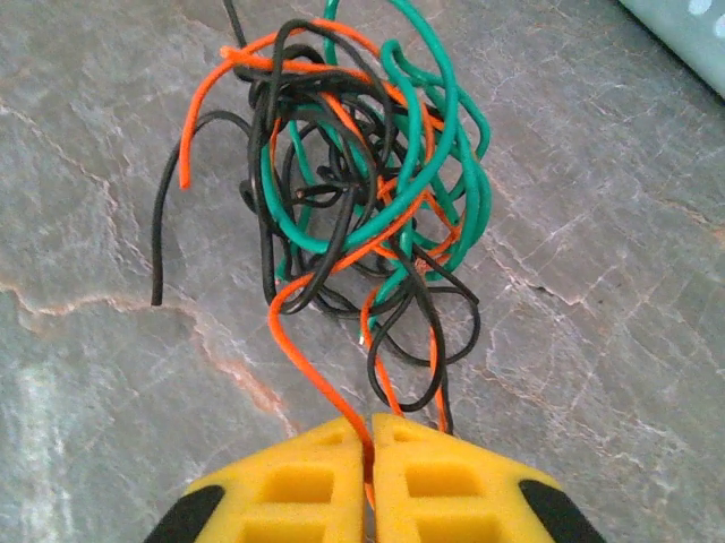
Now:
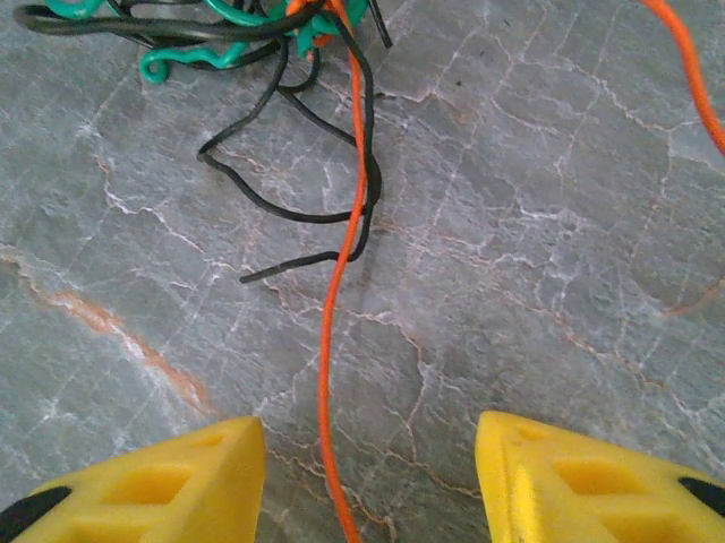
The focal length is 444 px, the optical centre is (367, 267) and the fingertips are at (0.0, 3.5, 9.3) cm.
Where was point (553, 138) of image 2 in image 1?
[665, 370]
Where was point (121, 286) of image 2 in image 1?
[294, 375]
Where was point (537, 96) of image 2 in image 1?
[655, 333]
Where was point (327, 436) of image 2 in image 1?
out of view
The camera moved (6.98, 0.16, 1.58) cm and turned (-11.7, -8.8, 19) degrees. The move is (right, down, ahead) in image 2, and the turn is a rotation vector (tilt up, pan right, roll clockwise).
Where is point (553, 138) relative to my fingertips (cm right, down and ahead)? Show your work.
Match in image 1: (665, 370)
Lens distortion: small
Corrected for the turn = (665, 370) rotated by (11.7, 8.8, -19) degrees = (779, 159)
Shift in x = 779 − 553 = 226 px
Pixels from centre = 779 − 367 = 412 px
Depth = (focal length × move right − pixels from centre × move ahead) / shift = (444 × 6.98 − 412 × 1.58) / 226 = (3099.12 − 650.96) / 226 = 2448.16 / 226 = 10.8 cm
Right of the camera = (x − centre x) × depth / focal length = (553 − 367) × 10.8 / 444 = 4.5 cm
Down from the camera = (y − centre y) × depth / focal length = (138 − 267) × 10.8 / 444 = -3.1 cm
Offset = (right, down, depth) − fingertips = (4.5, -3.1, 10.8) − (0.0, 3.5, 9.3) = (4.5, -6.6, 1.5) cm
Would closing now pinch that exact spot? no
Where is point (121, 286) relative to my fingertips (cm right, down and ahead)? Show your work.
Match in image 1: (294, 375)
Lens distortion: small
Corrected for the turn = (294, 375) rotated by (11.7, 8.8, -19) degrees = (386, 289)
Shift in x = 386 − 121 = 265 px
Pixels from centre = 386 − 367 = 19 px
Depth = (focal length × move right − pixels from centre × move ahead) / shift = (444 × 6.98 − 19 × 1.58) / 265 = (3099.12 − 30.02) / 265 = 3069.1 / 265 = 11.6 cm
Right of the camera = (x − centre x) × depth / focal length = (121 − 367) × 11.6 / 444 = -6.4 cm
Down from the camera = (y − centre y) × depth / focal length = (286 − 267) × 11.6 / 444 = 0.5 cm
Offset = (right, down, depth) − fingertips = (-6.4, 0.5, 11.6) − (0.0, 3.5, 9.3) = (-6.4, -3.0, 2.3) cm
Would closing now pinch that exact spot? no
